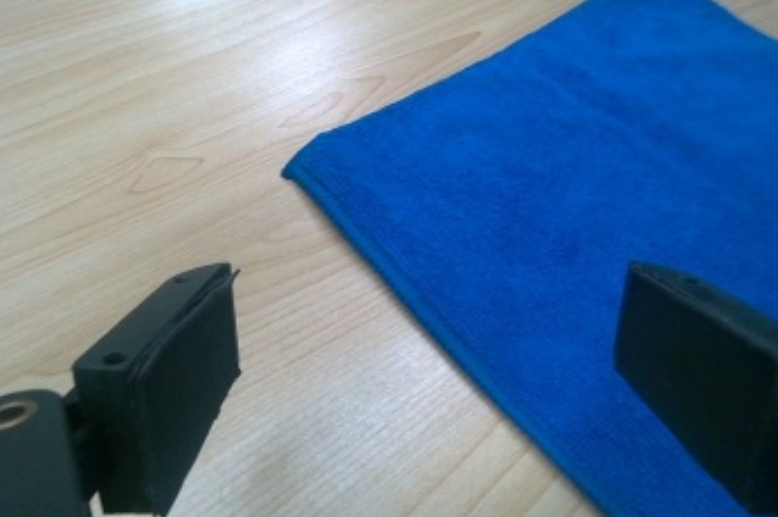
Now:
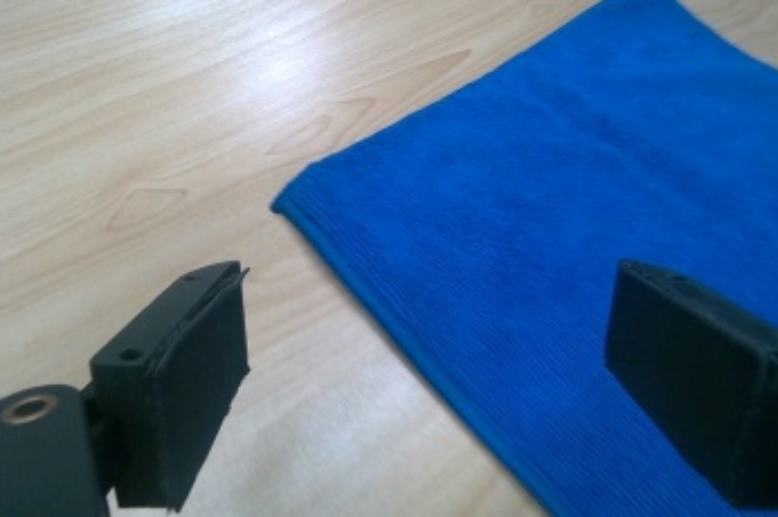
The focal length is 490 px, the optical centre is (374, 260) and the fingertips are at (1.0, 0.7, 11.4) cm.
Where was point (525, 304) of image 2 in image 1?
[526, 265]
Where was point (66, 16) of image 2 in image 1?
[95, 3]
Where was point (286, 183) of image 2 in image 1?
[297, 150]
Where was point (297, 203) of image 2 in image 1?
[307, 168]
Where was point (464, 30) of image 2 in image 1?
[475, 13]
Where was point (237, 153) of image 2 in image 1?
[252, 126]
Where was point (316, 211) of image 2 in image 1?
[324, 174]
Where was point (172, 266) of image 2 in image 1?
[187, 226]
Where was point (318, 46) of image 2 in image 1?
[332, 28]
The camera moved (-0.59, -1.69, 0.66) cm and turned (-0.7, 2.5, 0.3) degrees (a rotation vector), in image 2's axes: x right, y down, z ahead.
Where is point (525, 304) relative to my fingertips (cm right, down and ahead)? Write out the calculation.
Same point in image 1: (526, 265)
Lens distortion: small
Corrected for the turn = (526, 265) rotated by (0.7, -2.5, -0.3) degrees = (503, 258)
Shift in y = 258 − 304 = -46 px
Pixels from centre = 258 − 260 = -2 px
Depth = (focal length × move down − pixels from centre × move ahead) / shift = (490 × (-1.69) − (-2) × 0.66) / (-46) = (-828.1 − (-1.32)) / (-46) = -826.78 / (-46) = 18.0 cm
Right of the camera = (x − centre x) × depth / focal length = (525 − 374) × 18.0 / 490 = 5.5 cm
Down from the camera = (y − centre y) × depth / focal length = (304 − 260) × 18.0 / 490 = 1.6 cm
From the fingertips = (right, down, depth) − fingertips = (5.5, 1.6, 18.0) − (1.0, 0.7, 11.4) = (4.5, 0.9, 6.6) cm
Would the fingertips close on that exact spot? no
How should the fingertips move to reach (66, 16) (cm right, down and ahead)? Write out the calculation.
Same point in image 1: (95, 3)
Lens distortion: small
Corrected for the turn = (95, 3) rotated by (0.7, -2.5, -0.3) degrees = (63, -10)
Shift in y = -10 − 16 = -26 px
Pixels from centre = -10 − 260 = -270 px
Depth = (focal length × move down − pixels from centre × move ahead) / shift = (490 × (-1.69) − (-270) × 0.66) / (-26) = (-828.1 − (-178.2)) / (-26) = -649.9 / (-26) = 25.0 cm
Right of the camera ≈ -15.9 cm
Down from the camera ≈ -12.6 cm
From the fingertips = (right, down, depth) − fingertips = (-15.9, -12.6, 25.0) − (1.0, 0.7, 11.4) = (-16.9, -13.3, 13.6) cm
Would the fingertips close on that exact spot? no
